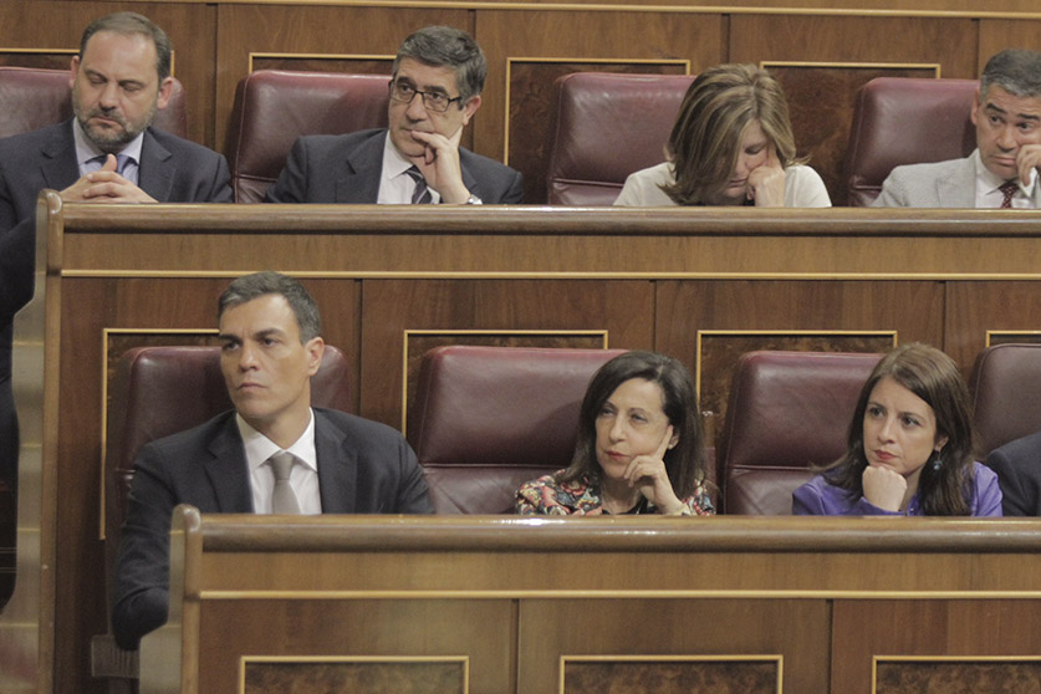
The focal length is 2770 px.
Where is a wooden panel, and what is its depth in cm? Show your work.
Pixel: (485, 315)
Endpoints: (363, 345), (649, 295)
Apparent span = sqrt((649 - 363)^2 + (345 - 295)^2) = 290 px
True span ≈ 51.6 cm
Distance from the camera = focal length * true span / apparent span = 2770 * 51.6 / 290 = 492.9 cm
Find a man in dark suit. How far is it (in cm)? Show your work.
Pixel: (258, 448)
Endpoints: (112, 627), (321, 340)
Apparent span = sqrt((321 - 112)^2 + (627 - 340)^2) = 355 px
True span ≈ 58.1 cm
Distance from the camera = focal length * true span / apparent span = 2770 * 58.1 / 355 = 453.3 cm
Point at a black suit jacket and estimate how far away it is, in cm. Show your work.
Pixel: (226, 490)
Endpoints: (120, 545), (406, 440)
Apparent span = sqrt((406 - 120)^2 + (545 - 440)^2) = 305 px
True span ≈ 49.2 cm
Distance from the camera = focal length * true span / apparent span = 2770 * 49.2 / 305 = 446.8 cm
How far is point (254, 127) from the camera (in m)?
5.585
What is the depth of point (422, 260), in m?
4.903
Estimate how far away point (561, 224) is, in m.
4.938
